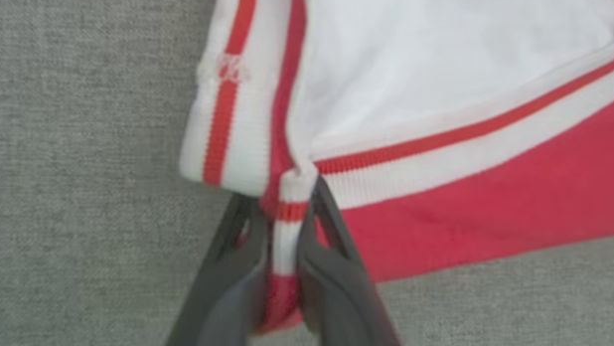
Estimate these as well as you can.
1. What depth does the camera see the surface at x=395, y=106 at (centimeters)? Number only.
14.1
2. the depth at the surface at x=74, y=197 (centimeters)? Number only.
12.2
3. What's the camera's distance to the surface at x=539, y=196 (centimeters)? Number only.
16.0
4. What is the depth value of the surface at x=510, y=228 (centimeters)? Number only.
15.9
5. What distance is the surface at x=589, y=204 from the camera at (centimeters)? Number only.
16.8
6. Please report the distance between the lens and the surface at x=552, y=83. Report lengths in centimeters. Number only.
15.6
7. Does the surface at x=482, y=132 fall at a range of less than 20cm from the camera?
yes
